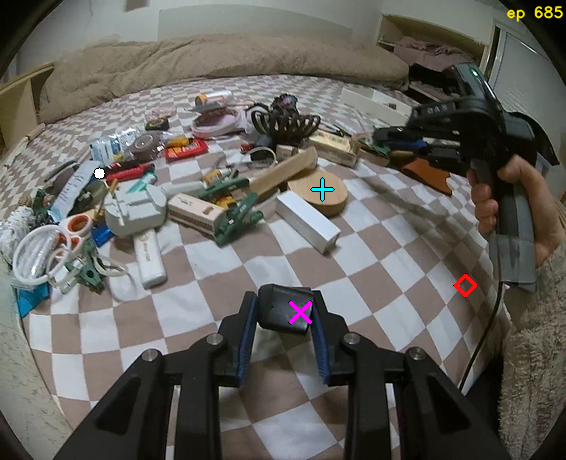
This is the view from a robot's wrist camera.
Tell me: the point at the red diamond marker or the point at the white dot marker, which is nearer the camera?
The point at the red diamond marker.
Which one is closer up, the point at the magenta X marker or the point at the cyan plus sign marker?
The point at the magenta X marker.
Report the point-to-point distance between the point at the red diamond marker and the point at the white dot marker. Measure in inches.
19.9 inches.
